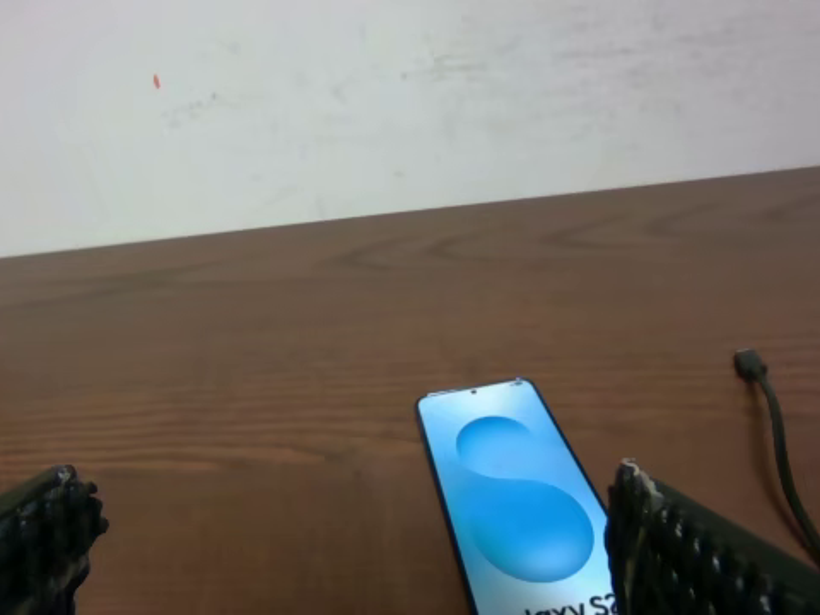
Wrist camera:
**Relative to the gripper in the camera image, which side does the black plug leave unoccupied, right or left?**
left

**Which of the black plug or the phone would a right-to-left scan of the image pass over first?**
the black plug

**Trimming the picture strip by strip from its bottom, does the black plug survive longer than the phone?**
yes

